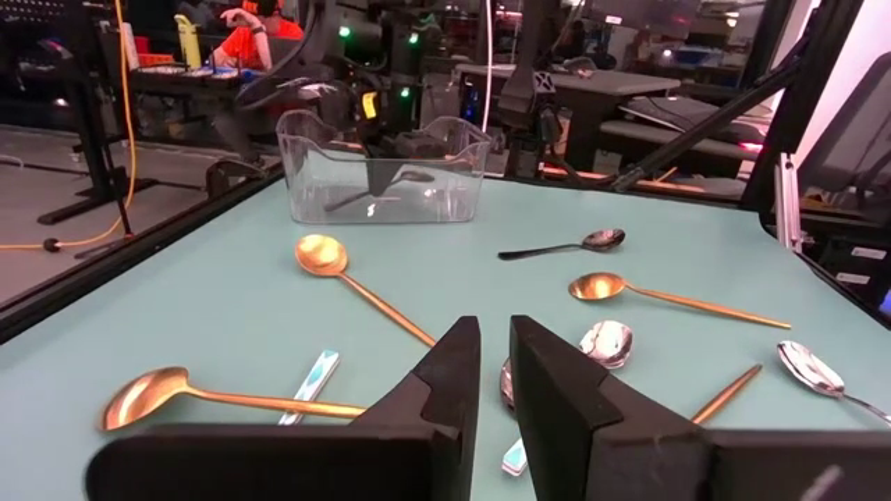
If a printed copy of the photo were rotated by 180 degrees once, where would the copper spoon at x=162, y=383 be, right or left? right
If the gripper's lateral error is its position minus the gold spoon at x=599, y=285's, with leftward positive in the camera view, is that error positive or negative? positive
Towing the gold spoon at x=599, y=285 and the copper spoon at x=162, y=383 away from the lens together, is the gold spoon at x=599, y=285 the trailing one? no
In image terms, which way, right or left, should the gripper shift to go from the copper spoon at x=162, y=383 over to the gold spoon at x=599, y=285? right
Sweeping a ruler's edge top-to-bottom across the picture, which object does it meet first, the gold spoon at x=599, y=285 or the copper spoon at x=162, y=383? the gold spoon
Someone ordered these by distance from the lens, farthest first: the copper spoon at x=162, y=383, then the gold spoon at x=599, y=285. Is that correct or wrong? wrong
